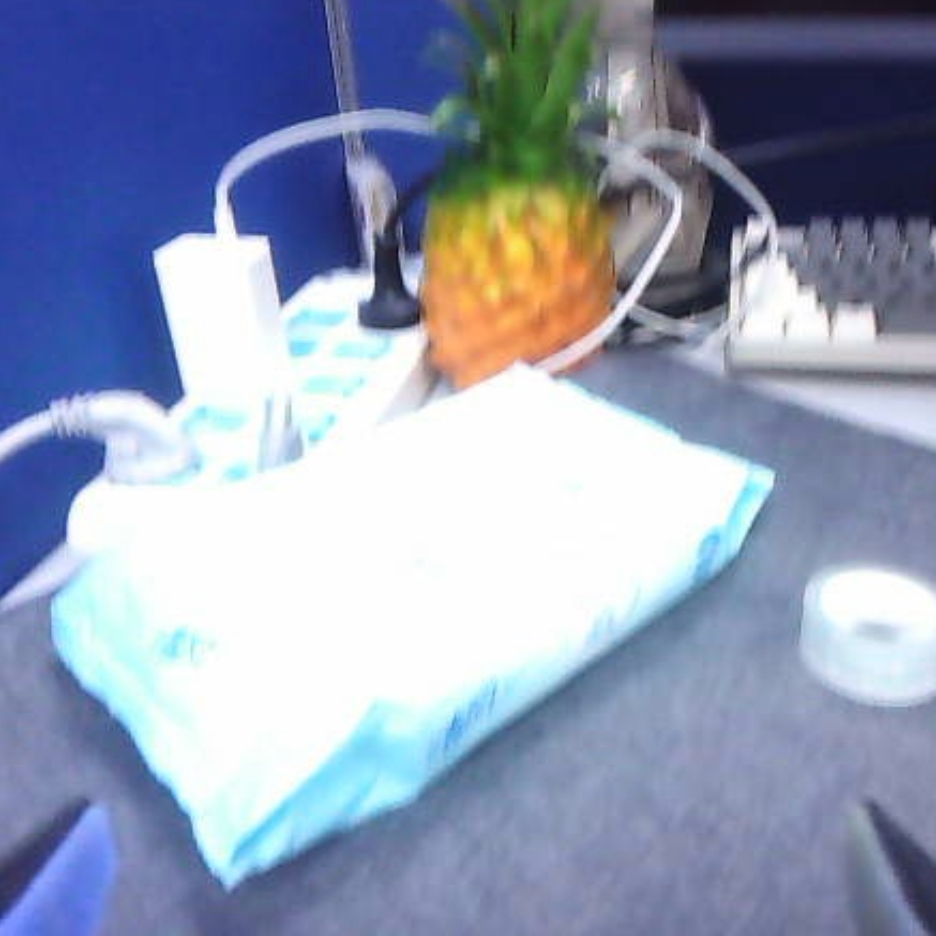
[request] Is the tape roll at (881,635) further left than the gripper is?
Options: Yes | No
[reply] No
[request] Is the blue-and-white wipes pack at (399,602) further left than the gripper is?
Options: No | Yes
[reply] Yes
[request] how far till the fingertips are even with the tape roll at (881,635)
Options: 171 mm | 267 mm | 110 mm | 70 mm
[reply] 171 mm
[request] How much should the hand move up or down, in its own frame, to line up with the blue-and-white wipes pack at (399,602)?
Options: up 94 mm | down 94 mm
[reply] down 94 mm
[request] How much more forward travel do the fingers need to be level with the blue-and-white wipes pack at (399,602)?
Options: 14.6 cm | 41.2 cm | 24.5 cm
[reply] 14.6 cm
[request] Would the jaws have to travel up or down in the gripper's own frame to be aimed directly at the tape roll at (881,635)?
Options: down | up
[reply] down
